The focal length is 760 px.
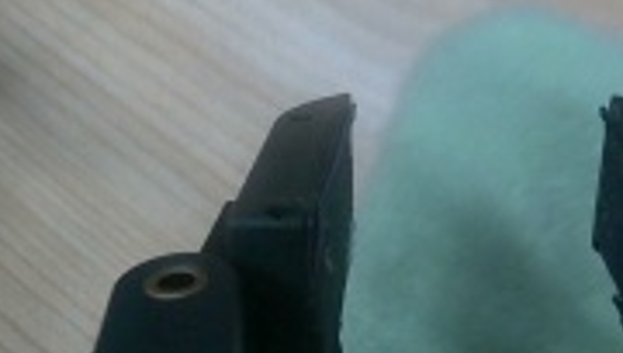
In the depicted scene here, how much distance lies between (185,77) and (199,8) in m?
0.021

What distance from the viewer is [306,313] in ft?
0.236

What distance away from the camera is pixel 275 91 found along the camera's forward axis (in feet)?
0.574

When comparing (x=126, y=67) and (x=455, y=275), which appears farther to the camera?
(x=126, y=67)

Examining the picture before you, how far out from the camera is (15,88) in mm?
189

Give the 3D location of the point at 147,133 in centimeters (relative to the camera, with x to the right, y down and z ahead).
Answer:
(-3.7, -1.0, 17.6)

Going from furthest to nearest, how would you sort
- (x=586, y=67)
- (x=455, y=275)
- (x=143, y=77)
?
(x=143, y=77) → (x=586, y=67) → (x=455, y=275)

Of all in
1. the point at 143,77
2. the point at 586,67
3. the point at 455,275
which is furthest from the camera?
the point at 143,77

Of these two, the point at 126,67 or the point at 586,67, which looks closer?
the point at 586,67

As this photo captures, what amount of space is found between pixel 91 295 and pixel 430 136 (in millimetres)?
77

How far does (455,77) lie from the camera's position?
0.548 ft

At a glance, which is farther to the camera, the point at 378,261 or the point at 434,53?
the point at 434,53

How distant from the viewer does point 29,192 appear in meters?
0.176

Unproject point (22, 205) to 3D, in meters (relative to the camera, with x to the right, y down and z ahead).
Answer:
(-0.062, 0.006, 0.174)

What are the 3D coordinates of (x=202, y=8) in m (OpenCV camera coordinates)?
(-0.026, -0.042, 0.189)

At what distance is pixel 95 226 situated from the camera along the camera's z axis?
0.553 feet

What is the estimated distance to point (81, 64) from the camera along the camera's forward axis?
0.189m

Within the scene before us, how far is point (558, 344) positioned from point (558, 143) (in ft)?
0.116

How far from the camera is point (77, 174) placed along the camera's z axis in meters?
0.175

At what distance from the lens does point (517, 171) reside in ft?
0.397

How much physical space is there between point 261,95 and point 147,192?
33mm

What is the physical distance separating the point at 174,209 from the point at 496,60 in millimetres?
78

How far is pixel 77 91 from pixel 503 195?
11.1 cm
